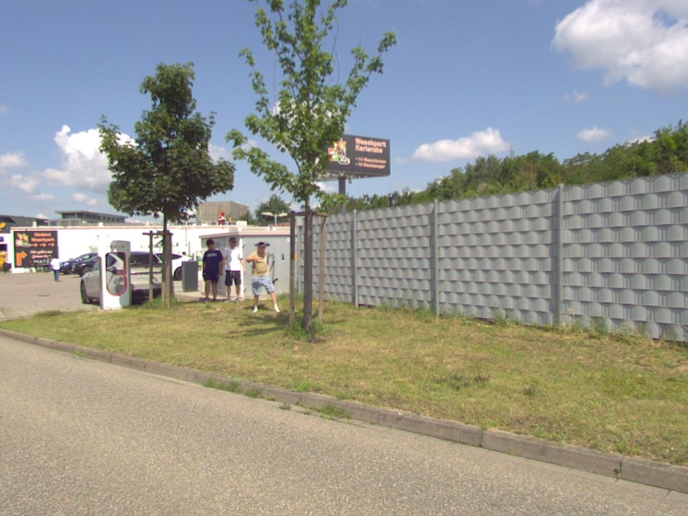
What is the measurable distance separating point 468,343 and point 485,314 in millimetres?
1859

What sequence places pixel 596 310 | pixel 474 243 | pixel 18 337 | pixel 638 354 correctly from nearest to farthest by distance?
pixel 638 354, pixel 596 310, pixel 474 243, pixel 18 337

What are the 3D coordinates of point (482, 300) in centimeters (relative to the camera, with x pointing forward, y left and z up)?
(958, -231, -69)

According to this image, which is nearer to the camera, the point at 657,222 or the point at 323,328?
the point at 657,222

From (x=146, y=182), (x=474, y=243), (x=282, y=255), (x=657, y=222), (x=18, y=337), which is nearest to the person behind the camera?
(x=657, y=222)

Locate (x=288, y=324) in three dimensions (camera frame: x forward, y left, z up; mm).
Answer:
(10799, 1088, -1247)

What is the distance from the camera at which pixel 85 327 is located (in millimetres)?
11078

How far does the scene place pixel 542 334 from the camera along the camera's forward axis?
8.10 m

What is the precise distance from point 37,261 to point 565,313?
188 ft

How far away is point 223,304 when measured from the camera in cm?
1398

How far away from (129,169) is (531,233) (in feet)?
29.0

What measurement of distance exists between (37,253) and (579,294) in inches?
2268

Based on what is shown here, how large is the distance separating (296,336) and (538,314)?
3702 mm

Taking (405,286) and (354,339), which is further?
(405,286)

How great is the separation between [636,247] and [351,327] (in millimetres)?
4604

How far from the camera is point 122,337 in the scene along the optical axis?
1001cm

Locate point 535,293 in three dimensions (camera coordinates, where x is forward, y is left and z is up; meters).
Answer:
(8.72, -2.91, -0.53)

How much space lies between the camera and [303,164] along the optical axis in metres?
8.62

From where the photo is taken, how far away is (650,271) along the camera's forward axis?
734 centimetres

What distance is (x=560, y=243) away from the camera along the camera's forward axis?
8.36 metres

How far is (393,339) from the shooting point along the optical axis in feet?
27.6

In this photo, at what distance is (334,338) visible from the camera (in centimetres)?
848

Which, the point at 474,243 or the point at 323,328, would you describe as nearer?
the point at 323,328
